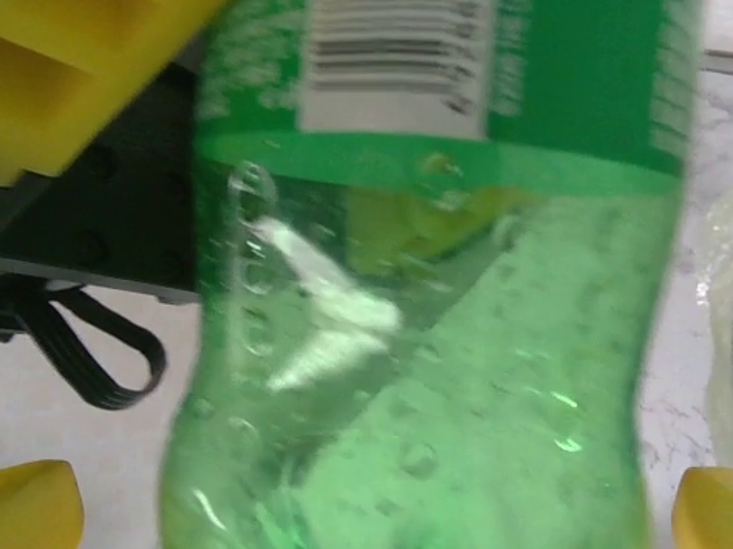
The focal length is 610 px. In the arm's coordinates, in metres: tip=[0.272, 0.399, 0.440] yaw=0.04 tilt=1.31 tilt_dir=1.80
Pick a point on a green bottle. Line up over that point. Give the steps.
Green bottle: at (421, 395)
Where the gripper would land: (377, 495)
Offset right in the picture ≈ 0.022 m
Offset up in the picture ≈ -0.003 m
Picture right, in the arm's axes = (cos(yaw), sin(yaw)) = (cos(0.04), sin(0.04)) = (0.999, 0.040)
Picture up, in the arm's axes = (-sin(yaw), cos(yaw)) = (-0.040, 0.999)
Move = offset right × picture right + offset up × picture up = 0.022 × (0.999, 0.040) + (-0.003) × (-0.040, 0.999) = (0.022, -0.002) m
Target = tip + move = (0.272, 0.399) + (0.022, -0.002) = (0.294, 0.397) m
Distance to move = √(0.022² + (-0.002)²) = 0.022 m
Already lined up (within 0.02 m)? 0.022 ≥ 0.02, so no
